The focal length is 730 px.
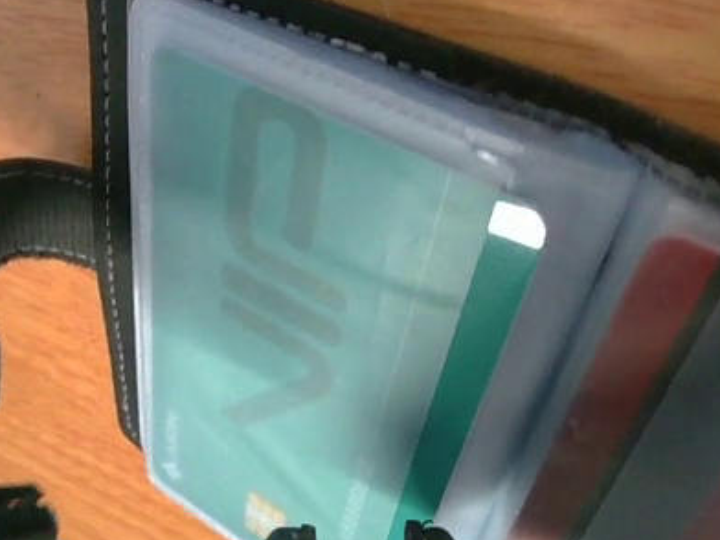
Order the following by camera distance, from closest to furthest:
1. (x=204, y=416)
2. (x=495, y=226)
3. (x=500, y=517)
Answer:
(x=495, y=226) < (x=500, y=517) < (x=204, y=416)

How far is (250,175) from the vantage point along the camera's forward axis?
0.298 feet

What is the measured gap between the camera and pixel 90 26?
10.9 centimetres

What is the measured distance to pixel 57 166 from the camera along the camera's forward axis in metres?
0.127

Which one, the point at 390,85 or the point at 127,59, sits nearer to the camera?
the point at 390,85

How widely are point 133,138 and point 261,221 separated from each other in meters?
0.025

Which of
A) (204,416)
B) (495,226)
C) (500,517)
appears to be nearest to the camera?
(495,226)

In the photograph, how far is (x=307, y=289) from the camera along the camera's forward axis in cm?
9.4

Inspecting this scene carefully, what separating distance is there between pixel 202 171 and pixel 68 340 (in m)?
0.083

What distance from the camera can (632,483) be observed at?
0.084 m

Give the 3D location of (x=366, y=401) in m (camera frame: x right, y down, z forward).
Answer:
(0.001, 0.018, 0.098)

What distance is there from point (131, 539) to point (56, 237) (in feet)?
0.310

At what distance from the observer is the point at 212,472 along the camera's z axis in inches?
4.93

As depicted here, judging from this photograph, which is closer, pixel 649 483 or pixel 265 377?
pixel 649 483

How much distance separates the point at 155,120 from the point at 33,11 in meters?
0.042

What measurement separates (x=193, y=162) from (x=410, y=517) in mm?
58

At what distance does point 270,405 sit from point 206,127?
42 millimetres

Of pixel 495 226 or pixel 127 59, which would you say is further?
pixel 127 59

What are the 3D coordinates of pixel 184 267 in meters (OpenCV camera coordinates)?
(-0.026, 0.000, 0.106)

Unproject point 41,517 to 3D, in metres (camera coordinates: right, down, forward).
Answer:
(-0.039, 0.030, 0.085)

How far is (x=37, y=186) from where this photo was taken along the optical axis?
0.420 feet

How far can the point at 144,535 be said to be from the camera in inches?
7.20

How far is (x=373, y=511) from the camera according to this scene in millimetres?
107
